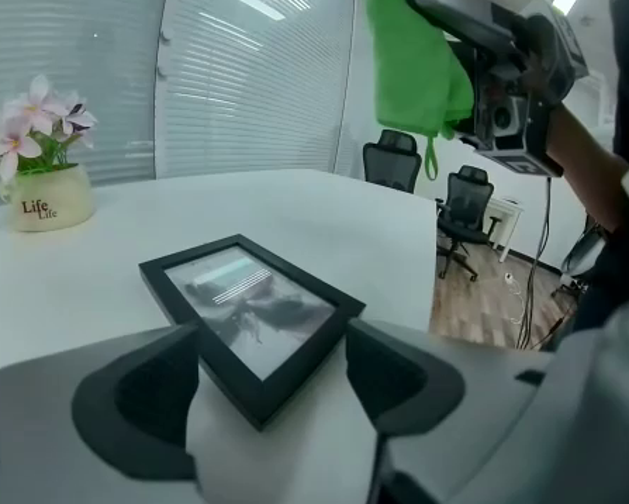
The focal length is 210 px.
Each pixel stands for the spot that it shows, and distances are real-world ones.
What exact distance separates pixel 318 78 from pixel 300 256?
0.963 metres

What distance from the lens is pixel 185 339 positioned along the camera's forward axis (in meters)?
0.068

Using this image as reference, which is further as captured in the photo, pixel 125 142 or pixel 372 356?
pixel 125 142

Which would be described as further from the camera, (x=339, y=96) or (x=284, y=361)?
(x=339, y=96)

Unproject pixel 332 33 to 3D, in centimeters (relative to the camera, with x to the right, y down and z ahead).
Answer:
(14.9, -104.7, 71.3)

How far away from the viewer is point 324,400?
107mm

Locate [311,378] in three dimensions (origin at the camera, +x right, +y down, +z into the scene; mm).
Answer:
(0, 71, 114)

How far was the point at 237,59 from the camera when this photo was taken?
44.7cm

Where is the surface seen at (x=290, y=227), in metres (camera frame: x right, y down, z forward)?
(-0.033, -0.034, 0.294)

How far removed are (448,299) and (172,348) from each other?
68.55 inches

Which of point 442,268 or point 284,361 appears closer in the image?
point 284,361

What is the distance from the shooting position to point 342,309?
16.1cm

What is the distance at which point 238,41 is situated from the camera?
0.416 meters

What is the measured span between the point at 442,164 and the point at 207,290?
259.5 centimetres

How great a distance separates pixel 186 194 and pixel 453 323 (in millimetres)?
1540

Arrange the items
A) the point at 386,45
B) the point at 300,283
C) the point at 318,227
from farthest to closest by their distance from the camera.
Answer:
the point at 318,227 > the point at 300,283 > the point at 386,45

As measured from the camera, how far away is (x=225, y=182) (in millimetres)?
474

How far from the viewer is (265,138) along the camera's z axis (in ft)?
2.252

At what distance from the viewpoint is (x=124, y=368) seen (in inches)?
1.58

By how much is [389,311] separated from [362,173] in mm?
1631

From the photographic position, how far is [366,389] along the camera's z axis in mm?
79

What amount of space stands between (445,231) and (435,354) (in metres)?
1.895

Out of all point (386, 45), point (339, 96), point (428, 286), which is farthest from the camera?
point (339, 96)
